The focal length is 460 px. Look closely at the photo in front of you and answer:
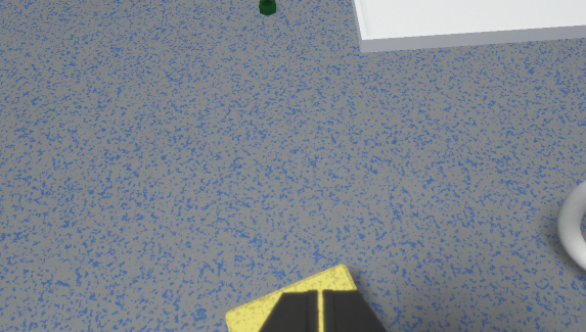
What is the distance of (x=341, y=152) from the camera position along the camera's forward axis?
29.0 cm

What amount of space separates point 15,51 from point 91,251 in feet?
0.621

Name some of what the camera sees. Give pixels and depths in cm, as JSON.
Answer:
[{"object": "nut", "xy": [267, 6], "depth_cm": 37.1}]

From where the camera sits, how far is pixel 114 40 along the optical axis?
14.19 inches

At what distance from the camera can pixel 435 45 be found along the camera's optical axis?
1.093 ft

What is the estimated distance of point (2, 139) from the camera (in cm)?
31.4

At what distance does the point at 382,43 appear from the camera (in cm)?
33.0

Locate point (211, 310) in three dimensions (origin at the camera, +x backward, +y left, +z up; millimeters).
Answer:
(-243, 41, -73)

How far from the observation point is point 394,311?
235 mm

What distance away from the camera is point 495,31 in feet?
1.061

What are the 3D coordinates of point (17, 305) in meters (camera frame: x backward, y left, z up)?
(-0.252, 0.140, -0.071)

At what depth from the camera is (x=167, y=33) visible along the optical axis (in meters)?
0.361
